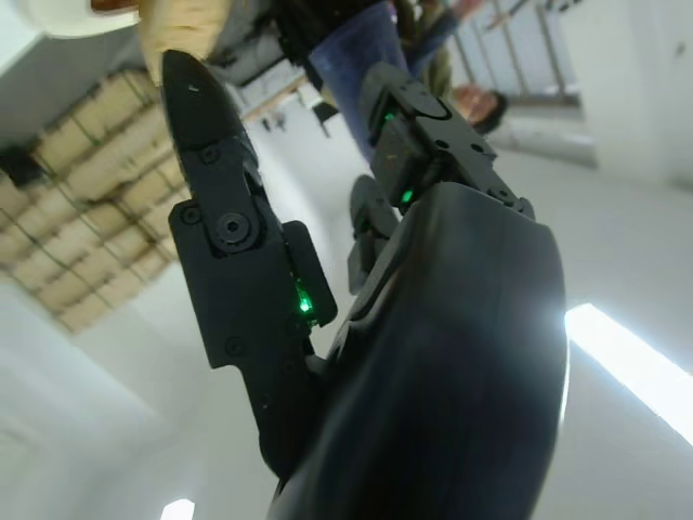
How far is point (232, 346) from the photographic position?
0.232 feet

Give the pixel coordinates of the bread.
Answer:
(164, 34)

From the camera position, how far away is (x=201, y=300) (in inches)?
2.82

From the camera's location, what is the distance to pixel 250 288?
0.072 m

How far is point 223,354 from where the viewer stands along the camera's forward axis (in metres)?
0.070

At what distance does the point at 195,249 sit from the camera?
7.3 cm
